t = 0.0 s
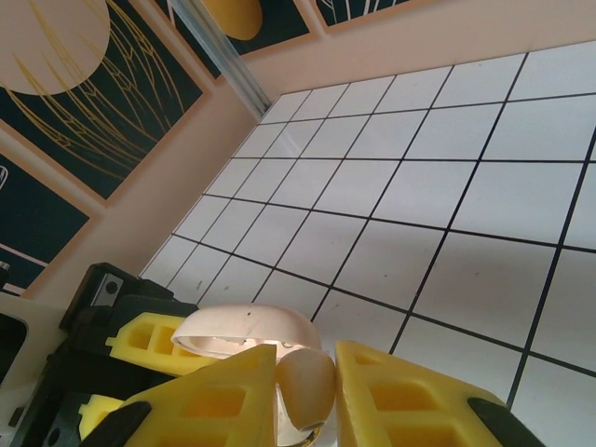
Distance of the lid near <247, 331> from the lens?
approx. 0.108 meters
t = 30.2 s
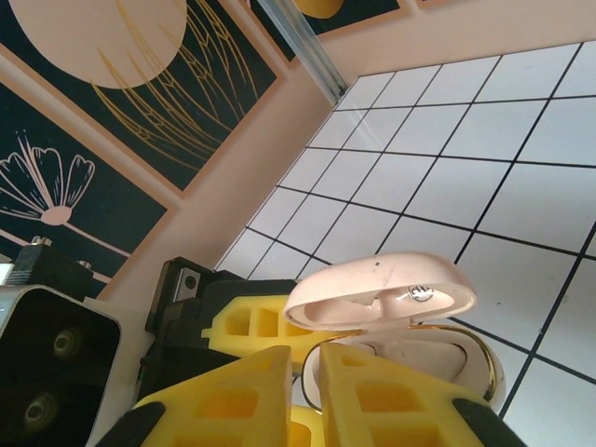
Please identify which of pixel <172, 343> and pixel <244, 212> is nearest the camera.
pixel <172, 343>
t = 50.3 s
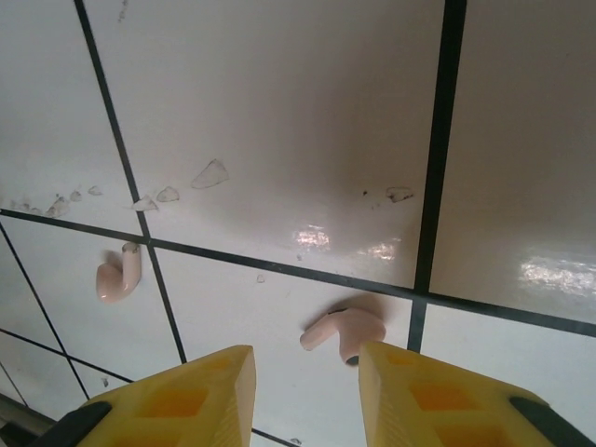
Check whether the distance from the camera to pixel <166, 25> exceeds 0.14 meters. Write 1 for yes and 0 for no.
0
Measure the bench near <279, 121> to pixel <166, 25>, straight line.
approx. 0.039 meters
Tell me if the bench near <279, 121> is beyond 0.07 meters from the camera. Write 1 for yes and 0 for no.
1
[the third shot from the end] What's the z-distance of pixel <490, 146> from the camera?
approx. 0.424 meters
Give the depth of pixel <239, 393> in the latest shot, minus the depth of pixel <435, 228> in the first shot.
-0.321 meters
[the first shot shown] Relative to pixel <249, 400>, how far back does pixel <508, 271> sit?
approx. 0.261 meters
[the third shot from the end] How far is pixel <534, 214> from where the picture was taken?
approx. 0.346 meters
